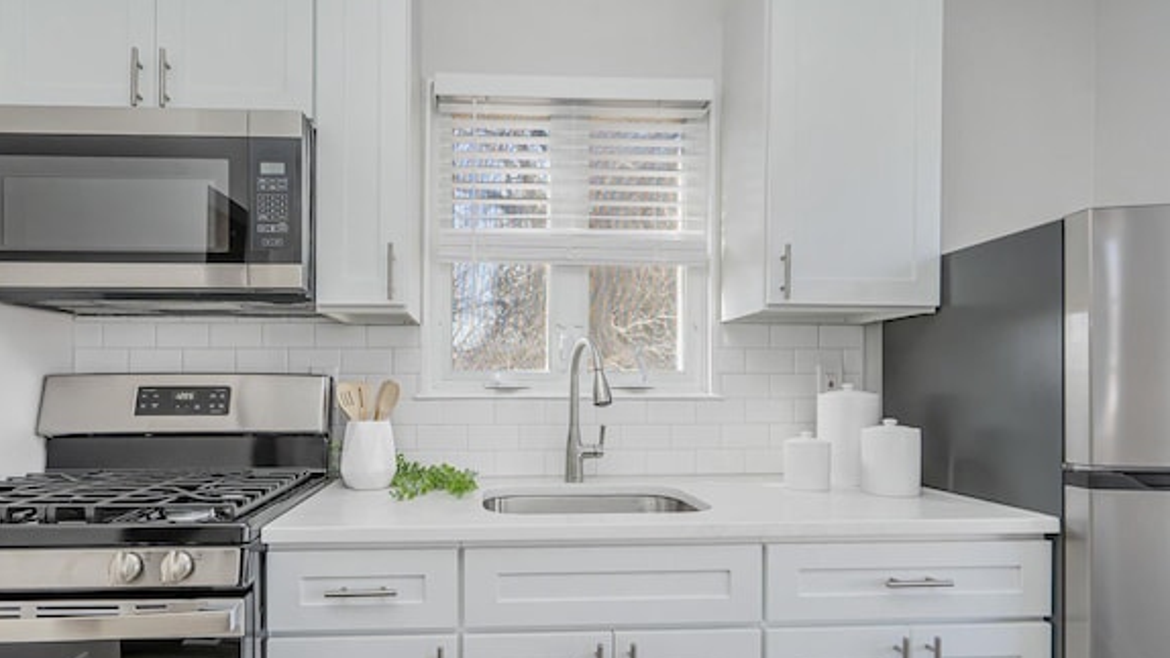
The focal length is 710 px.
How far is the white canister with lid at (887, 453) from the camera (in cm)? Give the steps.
Opposite edges: (891, 418), (891, 497)
True span ≈ 20.7 cm
Span in pixels = 497 − 418 = 79 px
Depth = focal length × true span ÷ span in pixels = 710 × 20.7 ÷ 79 = 186.0 cm
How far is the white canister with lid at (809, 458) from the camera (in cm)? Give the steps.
Opposite edges: (806, 431), (806, 491)
True span ≈ 16.3 cm
Span in pixels = 491 − 431 = 60 px
Depth = focal length × true span ÷ span in pixels = 710 × 16.3 ÷ 60 = 192.9 cm
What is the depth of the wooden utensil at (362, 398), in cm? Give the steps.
Opposite edges: (363, 381), (363, 421)
True span ≈ 11.3 cm
Span in pixels = 421 − 381 = 40 px
Depth = focal length × true span ÷ span in pixels = 710 × 11.3 ÷ 40 = 200.6 cm
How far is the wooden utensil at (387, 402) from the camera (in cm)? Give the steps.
Opposite edges: (392, 379), (382, 420)
True span ≈ 12.1 cm
Span in pixels = √((392 − 382)² + (420 − 379)²) = 42 px
Depth = focal length × true span ÷ span in pixels = 710 × 12.1 ÷ 42 = 204.5 cm
